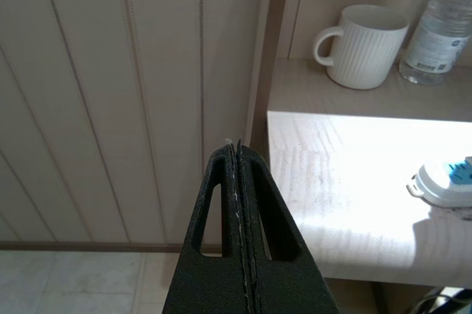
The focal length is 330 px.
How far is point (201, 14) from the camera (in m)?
0.545
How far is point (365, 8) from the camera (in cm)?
48.5
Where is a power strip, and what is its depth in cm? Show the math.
Pixel: (461, 183)
Edges: (467, 157), (469, 206)
Apparent size = sqrt((469 - 467)^2 + (206 - 157)^2) = 49 px
Physical size: about 5.4 cm
Distance = focal length * physical size / apparent size = 330 * 5.4 / 49 = 36.4 cm
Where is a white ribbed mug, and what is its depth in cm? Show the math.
Pixel: (370, 30)
Edges: (338, 83), (374, 5)
Apparent size = sqrt((374 - 338)^2 + (83 - 5)^2) = 86 px
Physical size: about 12.3 cm
Distance = focal length * physical size / apparent size = 330 * 12.3 / 86 = 47.2 cm
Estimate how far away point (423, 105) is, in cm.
47.6
